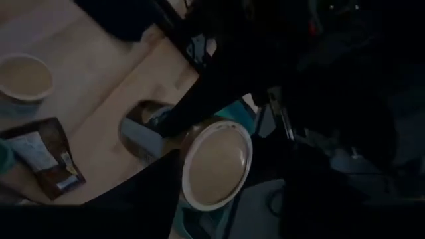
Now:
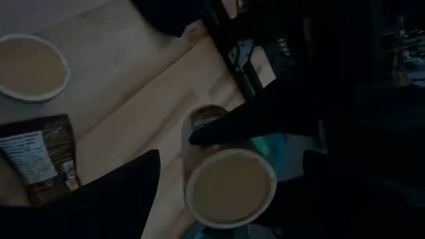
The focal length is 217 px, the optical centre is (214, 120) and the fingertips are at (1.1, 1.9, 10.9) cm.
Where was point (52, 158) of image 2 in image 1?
[51, 151]
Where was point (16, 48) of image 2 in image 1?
[15, 64]
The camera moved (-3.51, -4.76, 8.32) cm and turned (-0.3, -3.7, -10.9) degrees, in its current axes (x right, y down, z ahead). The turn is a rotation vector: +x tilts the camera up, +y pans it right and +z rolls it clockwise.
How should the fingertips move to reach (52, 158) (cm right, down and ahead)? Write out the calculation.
Match in image 1: (51, 151)
Lens distortion: small
Corrected for the turn = (51, 151) rotated by (0.3, 3.7, 10.9) degrees = (69, 120)
Disparity in y = 120 - 158 = -38 px
Pixels from centre = 120 - 120 = 0 px
Depth = (focal length · move down - pixels from centre · move ahead) / disparity = (217 · (-4.76) - 0 · 8.32) / (-38) = (-1032.92 - 0) / (-38) = -1032.92 / (-38) = 27.2 cm
Right of the camera ≈ -20.7 cm
Down from the camera ≈ 4.8 cm
Offset = (right, down, depth) - fingertips = (-20.7, 4.8, 27.2) - (1.1, 1.9, 10.9) = (-21.8, 2.9, 16.3) cm
Between the fingers? no
